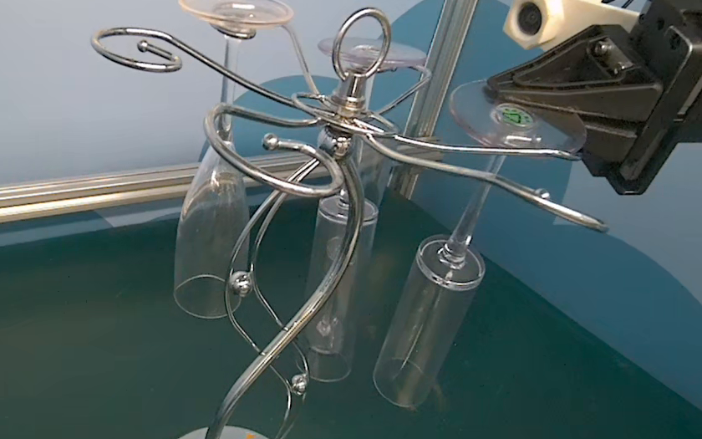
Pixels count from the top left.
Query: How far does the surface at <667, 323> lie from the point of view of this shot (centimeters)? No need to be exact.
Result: Around 81 centimeters.
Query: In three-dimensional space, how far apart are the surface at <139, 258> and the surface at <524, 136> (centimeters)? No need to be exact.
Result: Around 48 centimeters.
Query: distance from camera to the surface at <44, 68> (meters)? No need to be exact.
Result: Around 0.55 meters.
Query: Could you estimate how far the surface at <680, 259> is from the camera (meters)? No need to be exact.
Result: Around 0.79 meters.
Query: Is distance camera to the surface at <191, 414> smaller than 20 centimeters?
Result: No.
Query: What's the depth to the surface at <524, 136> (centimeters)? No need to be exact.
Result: Around 32 centimeters.
